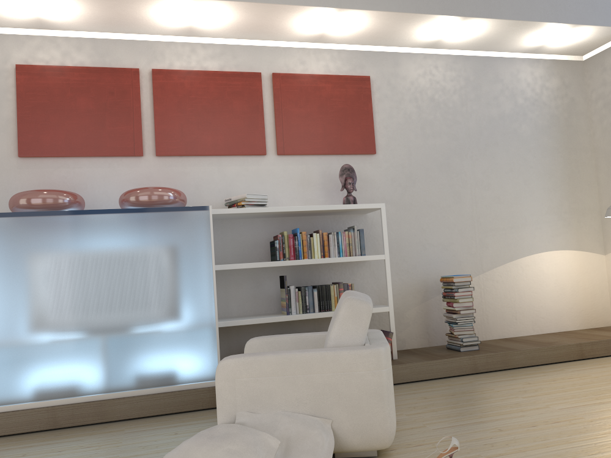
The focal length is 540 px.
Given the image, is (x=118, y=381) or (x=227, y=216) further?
(x=227, y=216)

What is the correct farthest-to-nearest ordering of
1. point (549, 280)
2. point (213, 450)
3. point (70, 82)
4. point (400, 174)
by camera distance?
point (549, 280) → point (400, 174) → point (70, 82) → point (213, 450)

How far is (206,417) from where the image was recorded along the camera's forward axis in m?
3.88

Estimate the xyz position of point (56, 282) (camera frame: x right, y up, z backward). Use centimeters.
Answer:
(-180, -39, -392)

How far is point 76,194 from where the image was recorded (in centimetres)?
423

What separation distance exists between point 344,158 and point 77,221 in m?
2.55

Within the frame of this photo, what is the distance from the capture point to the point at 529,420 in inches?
130

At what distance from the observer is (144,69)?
4.90 meters

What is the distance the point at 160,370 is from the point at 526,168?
4296 millimetres

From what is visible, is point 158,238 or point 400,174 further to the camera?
point 400,174

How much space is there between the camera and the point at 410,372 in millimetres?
4552

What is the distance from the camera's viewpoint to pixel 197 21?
15.6 feet

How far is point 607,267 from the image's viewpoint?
605 cm

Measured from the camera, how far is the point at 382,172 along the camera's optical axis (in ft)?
17.8

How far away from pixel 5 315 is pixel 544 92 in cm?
569

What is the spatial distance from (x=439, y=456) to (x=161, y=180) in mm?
3327

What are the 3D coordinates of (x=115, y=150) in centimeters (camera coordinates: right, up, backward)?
(-166, 69, -473)

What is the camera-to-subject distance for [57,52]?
4.71 m

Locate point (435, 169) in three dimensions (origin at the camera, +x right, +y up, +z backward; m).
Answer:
(1.34, 0.62, -5.60)

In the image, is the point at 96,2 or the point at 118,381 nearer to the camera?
the point at 118,381

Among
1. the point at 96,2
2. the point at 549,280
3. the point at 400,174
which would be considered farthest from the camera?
the point at 549,280

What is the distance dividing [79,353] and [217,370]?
1623 mm

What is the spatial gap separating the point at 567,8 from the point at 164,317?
479 cm
